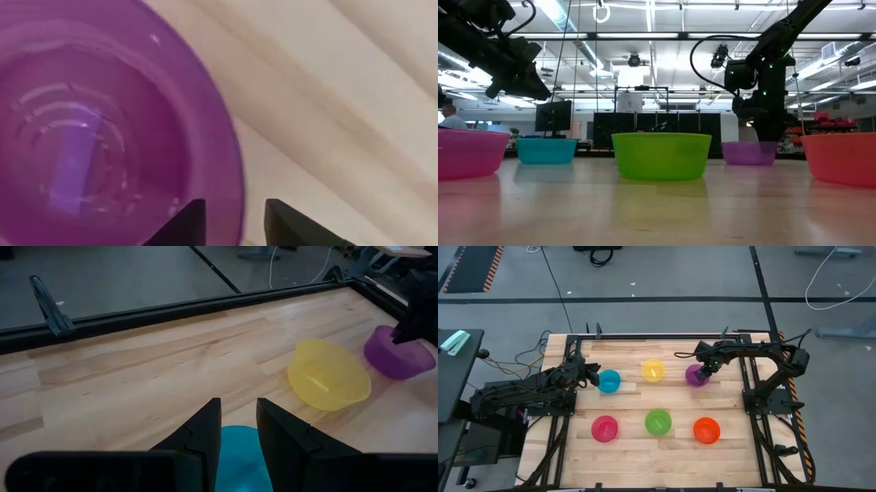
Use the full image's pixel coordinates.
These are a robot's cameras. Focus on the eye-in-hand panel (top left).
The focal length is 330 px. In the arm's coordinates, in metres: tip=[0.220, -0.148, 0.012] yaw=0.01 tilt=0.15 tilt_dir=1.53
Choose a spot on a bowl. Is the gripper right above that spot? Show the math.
Bowl: pixel (67, 152)
Going straight down, the gripper lands at: (234, 189)
Gap right in the picture ≈ -0.063 m
Gap up in the picture ≈ 0.016 m
Picture right, in the arm's axes = (cos(yaw), sin(yaw)) = (cos(0.01), sin(0.01)) = (1.000, 0.010)
Picture up, in the arm's axes = (-sin(yaw), cos(yaw)) = (-0.010, 1.000)
Move = gap right * picture right + gap up * picture up = -0.063 * (1.000, 0.010) + 0.016 * (-0.010, 1.000) = (-0.063, 0.015) m
Target = tip + move = (0.220, -0.148) + (-0.063, 0.015) = (0.157, -0.133) m
Distance to move = sqrt((-0.063)^2 + 0.015^2) = 0.065 m
Lined up (within 0.02 m)? 0.065 >= 0.02, so no
